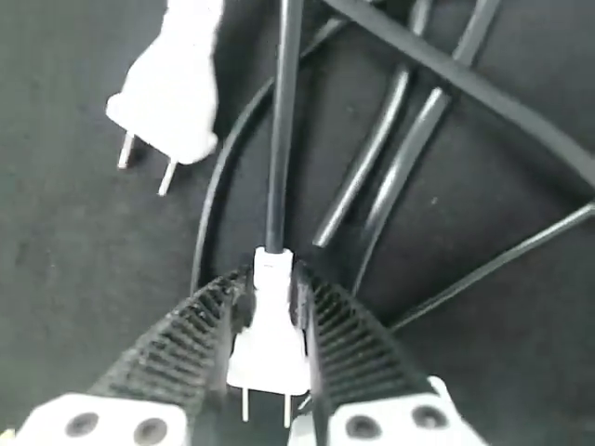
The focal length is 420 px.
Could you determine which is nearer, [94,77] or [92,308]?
[94,77]

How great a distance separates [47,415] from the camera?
0.073m

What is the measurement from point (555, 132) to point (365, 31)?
0.165 feet

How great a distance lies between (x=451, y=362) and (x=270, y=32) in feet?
0.344

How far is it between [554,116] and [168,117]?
8.9 centimetres

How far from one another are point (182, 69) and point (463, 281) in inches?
3.54

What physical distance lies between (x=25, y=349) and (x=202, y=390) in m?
0.088

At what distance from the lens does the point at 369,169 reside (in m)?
0.105

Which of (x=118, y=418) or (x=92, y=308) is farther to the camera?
(x=92, y=308)

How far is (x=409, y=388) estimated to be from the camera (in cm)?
8.3

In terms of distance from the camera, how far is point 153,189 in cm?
11.3

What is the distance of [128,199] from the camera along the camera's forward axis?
0.376 ft

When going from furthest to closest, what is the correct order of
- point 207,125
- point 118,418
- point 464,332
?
point 464,332, point 207,125, point 118,418

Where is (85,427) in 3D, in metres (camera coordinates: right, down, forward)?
(-0.036, 0.037, 0.074)

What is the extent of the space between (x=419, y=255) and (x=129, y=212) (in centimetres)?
8.0

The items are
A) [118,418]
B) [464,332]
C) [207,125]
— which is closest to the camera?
[118,418]

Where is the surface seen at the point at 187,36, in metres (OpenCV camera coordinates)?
(-0.023, -0.039, 0.091)

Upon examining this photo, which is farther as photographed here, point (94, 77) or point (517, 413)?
point (517, 413)

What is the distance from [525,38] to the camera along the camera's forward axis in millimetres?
93

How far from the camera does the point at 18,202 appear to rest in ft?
0.385

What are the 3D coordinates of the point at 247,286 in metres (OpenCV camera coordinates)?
(-0.012, 0.019, 0.115)

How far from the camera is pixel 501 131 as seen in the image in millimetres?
101

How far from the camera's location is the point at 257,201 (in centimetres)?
11.2
